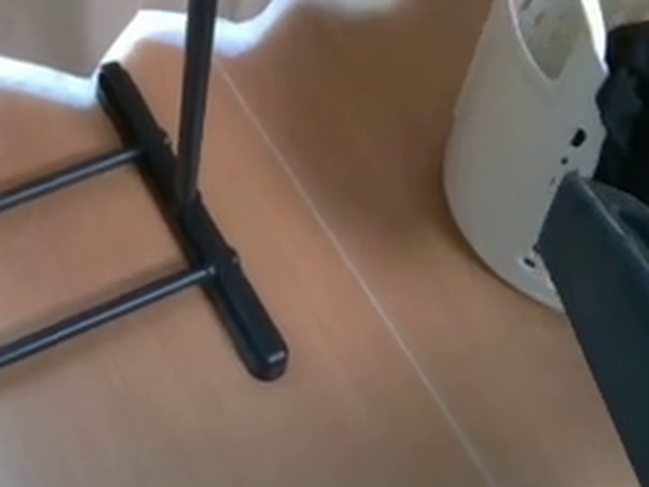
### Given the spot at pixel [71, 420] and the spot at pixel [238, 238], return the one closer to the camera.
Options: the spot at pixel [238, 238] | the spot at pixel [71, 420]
the spot at pixel [71, 420]

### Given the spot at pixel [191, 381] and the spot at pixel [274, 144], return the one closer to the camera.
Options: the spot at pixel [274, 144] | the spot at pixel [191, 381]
the spot at pixel [191, 381]

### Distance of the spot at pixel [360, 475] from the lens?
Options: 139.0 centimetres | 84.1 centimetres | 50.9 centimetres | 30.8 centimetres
84.1 centimetres

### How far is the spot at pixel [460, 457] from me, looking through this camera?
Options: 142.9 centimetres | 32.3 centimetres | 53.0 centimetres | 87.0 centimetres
87.0 centimetres

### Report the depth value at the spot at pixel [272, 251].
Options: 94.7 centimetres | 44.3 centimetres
94.7 centimetres

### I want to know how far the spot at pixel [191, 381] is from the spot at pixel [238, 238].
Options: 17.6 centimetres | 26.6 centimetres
17.6 centimetres

